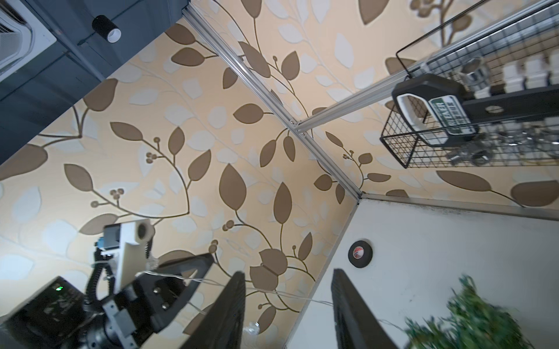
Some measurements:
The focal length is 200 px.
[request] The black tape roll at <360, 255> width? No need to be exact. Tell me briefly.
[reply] The width of the black tape roll at <360, 255> is 9 cm.
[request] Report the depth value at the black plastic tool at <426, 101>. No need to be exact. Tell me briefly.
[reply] The distance from the camera to the black plastic tool at <426, 101> is 26 cm.
